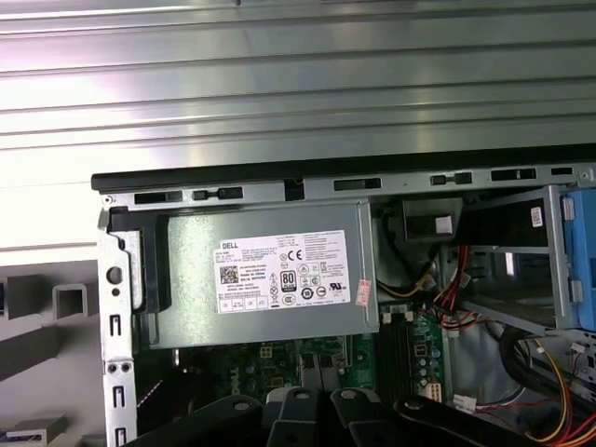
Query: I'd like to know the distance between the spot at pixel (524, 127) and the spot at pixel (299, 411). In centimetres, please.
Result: The distance is about 40.8 cm.
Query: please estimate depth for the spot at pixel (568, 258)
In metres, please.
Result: About 0.217 m.
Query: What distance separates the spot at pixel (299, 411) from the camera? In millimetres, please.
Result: Depth: 98 mm.
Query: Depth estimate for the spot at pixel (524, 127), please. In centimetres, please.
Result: Estimated at 38.8 cm.
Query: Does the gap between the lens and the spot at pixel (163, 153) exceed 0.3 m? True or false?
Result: True.
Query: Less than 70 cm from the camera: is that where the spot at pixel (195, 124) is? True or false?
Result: True.
